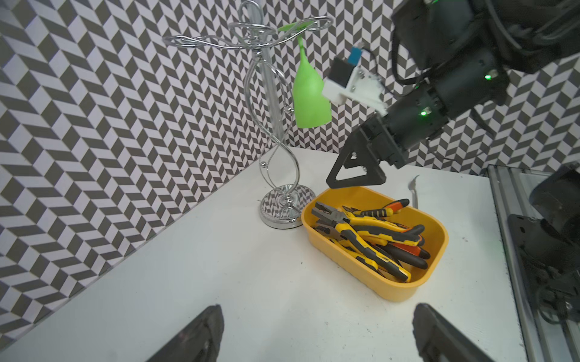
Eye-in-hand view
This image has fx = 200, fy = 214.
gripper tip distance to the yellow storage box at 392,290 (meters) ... 0.25
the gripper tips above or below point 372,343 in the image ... above
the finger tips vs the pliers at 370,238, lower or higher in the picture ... lower
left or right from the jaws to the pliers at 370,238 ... right
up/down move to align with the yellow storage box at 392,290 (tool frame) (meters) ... 0.16 down
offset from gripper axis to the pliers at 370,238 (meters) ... 0.11 right / 0.13 down
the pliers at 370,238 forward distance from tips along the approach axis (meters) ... 0.21
